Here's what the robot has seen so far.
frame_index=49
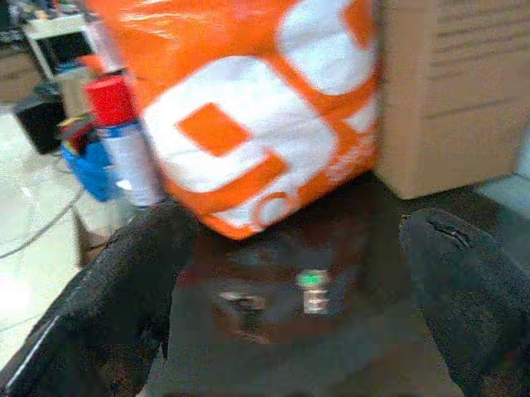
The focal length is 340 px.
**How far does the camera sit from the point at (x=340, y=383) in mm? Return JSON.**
{"answer_mm": 309}

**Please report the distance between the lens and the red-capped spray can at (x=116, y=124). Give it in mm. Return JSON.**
{"answer_mm": 444}

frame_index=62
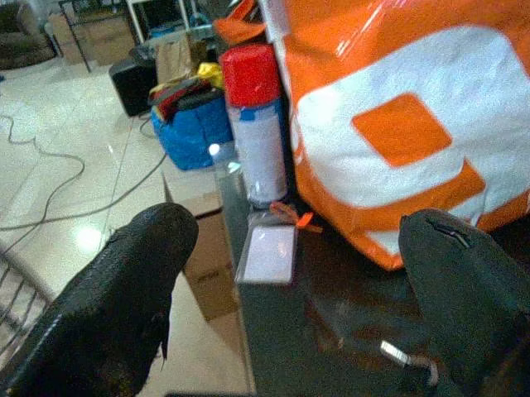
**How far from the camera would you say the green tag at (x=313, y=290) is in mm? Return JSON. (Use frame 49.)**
{"answer_mm": 384}

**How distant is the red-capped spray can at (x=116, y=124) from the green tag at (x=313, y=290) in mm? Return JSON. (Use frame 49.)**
{"answer_mm": 332}

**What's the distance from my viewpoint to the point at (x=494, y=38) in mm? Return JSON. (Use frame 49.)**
{"answer_mm": 352}

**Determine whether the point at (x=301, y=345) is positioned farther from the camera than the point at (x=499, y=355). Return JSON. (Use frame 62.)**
{"answer": true}

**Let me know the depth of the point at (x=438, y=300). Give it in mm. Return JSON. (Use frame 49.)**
{"answer_mm": 79}

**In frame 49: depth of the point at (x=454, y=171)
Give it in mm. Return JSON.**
{"answer_mm": 458}

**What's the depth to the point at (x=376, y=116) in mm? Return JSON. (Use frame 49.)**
{"answer_mm": 456}

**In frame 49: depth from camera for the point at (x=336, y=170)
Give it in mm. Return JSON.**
{"answer_mm": 454}

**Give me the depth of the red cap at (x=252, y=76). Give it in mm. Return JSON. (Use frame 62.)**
{"answer_mm": 349}

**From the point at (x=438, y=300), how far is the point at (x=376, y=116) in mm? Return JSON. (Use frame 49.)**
{"answer_mm": 416}

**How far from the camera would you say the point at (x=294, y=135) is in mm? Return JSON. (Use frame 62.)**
{"answer_mm": 356}

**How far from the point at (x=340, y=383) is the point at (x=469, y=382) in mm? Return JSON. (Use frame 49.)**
{"answer_mm": 276}

